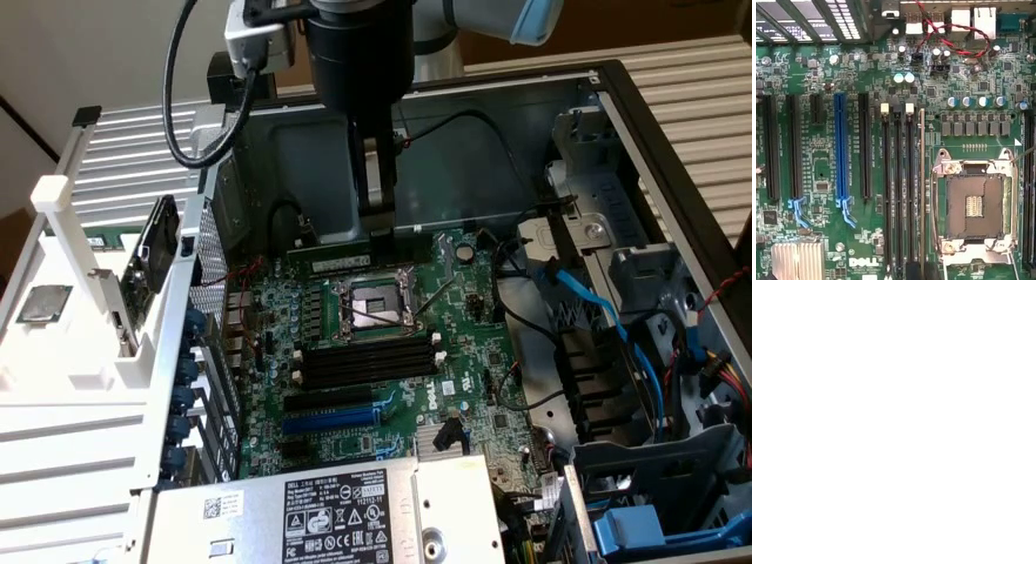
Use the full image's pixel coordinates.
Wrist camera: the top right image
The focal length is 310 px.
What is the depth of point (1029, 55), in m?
0.27
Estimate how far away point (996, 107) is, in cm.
27.1
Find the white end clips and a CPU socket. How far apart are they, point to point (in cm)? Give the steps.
White end clips: pixel (884, 108), depth ≈ 25.2 cm
CPU socket: pixel (973, 207), depth ≈ 27.6 cm
Difference across the image ≈ 11.5 cm
Depth difference = 27.6 - 25.2 = 2.4 cm
Straight-line distance = sqrt(difference across the image^2 + depth difference^2) = sqrt(11.5^2 + 2.4^2) = 11.7 cm
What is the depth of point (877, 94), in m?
0.27
